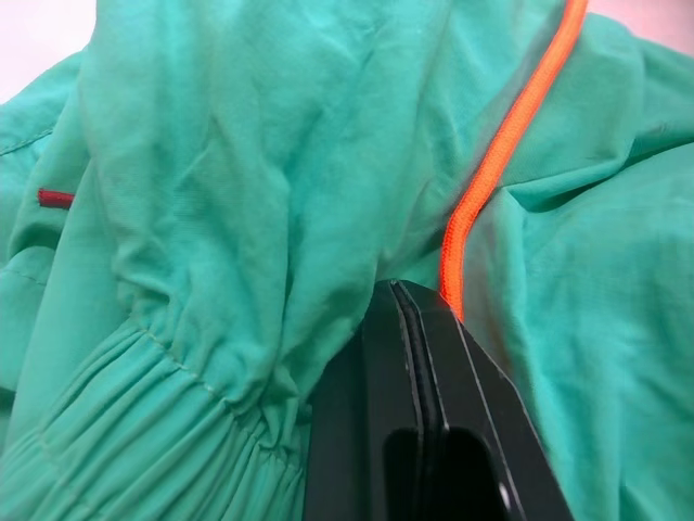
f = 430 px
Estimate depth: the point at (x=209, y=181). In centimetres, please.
Looks like 7.4 cm.
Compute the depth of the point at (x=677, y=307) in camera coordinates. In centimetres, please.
Close to 7.6 cm.
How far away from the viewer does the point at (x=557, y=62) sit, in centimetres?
It's about 10.3 cm away.
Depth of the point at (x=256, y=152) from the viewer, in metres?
Roughly 0.073 m from the viewpoint.
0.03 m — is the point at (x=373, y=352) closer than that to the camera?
No.
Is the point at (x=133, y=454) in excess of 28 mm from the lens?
Yes.
